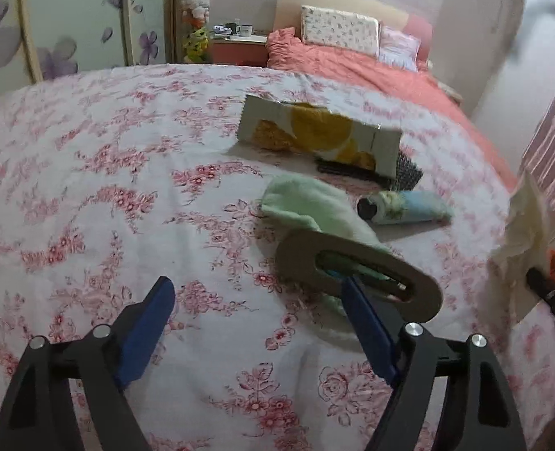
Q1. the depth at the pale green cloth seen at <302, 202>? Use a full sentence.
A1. Measured from the camera, the pale green cloth seen at <302, 202> is 16.6 cm away.

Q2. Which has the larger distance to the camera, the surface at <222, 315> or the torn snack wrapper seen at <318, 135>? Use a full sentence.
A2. Measured from the camera, the farther of the surface at <222, 315> and the torn snack wrapper seen at <318, 135> is the torn snack wrapper seen at <318, 135>.

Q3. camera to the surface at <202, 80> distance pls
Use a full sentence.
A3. The estimated depth of the surface at <202, 80> from the camera is 30.8 cm.

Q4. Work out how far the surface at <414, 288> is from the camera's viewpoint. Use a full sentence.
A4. The surface at <414, 288> is at a depth of 12.8 cm.

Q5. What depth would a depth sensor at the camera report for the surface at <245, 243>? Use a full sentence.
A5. The surface at <245, 243> sits 15.9 cm from the camera.

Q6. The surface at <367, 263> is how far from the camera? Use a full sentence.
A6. The image puts the surface at <367, 263> at a depth of 13.3 cm.

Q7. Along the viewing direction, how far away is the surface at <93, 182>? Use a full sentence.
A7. Measured from the camera, the surface at <93, 182> is 16.8 cm away.

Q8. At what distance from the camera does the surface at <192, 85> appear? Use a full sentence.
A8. Relative to the camera, the surface at <192, 85> sits at a depth of 29.3 cm.

